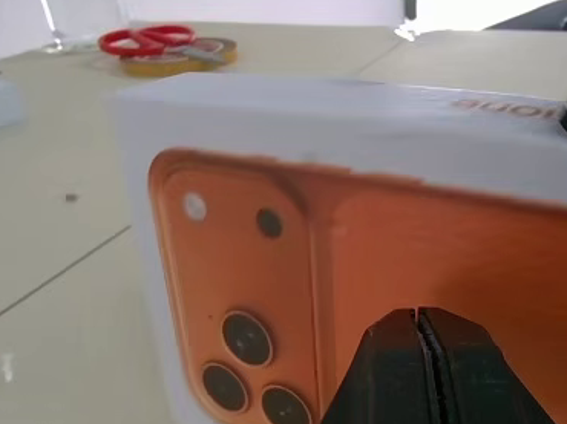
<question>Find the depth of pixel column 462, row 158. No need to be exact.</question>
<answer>4 inches.</answer>
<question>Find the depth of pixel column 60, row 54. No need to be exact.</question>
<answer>26 inches.</answer>
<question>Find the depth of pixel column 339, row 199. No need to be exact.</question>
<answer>5 inches.</answer>
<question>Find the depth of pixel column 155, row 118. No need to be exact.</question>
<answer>5 inches.</answer>
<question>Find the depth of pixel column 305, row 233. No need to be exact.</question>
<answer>5 inches.</answer>
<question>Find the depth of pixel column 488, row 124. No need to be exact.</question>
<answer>4 inches.</answer>
